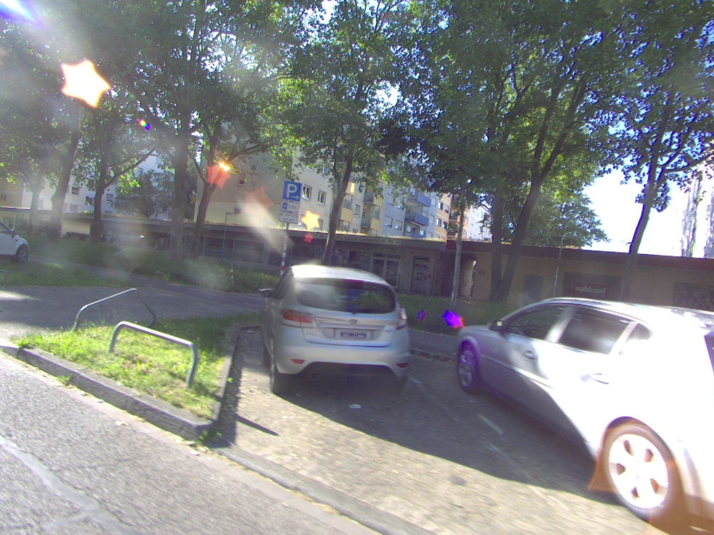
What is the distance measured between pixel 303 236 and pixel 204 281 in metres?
19.2

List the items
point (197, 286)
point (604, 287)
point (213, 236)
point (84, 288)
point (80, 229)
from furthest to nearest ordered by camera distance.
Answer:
point (80, 229) > point (213, 236) > point (604, 287) > point (197, 286) > point (84, 288)

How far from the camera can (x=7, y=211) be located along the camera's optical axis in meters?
58.7

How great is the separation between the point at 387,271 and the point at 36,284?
24.0 m

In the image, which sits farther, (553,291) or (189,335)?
(553,291)

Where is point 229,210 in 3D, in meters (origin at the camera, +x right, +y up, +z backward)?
(-12.66, 5.39, -43.90)

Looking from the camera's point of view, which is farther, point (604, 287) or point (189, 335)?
point (604, 287)

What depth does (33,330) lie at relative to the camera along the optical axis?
6888 millimetres

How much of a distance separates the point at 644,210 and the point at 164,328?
1620cm

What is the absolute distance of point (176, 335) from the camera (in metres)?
6.87

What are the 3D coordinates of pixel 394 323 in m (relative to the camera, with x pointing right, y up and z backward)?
(0.43, -0.61, -4.94)

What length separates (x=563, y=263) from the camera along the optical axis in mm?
26648

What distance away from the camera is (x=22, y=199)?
2554 inches

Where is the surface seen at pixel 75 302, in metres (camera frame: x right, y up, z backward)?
(-6.00, -0.71, -9.44)

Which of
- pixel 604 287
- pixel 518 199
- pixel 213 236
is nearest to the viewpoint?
pixel 518 199

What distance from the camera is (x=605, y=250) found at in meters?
23.9

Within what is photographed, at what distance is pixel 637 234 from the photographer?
624 inches

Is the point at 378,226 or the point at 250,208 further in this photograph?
the point at 378,226

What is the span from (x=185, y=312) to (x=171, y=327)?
6.84 feet

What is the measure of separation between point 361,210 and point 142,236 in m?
29.3

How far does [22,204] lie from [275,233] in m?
51.8

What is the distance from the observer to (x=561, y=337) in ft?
13.9

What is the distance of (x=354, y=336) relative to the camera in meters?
4.76
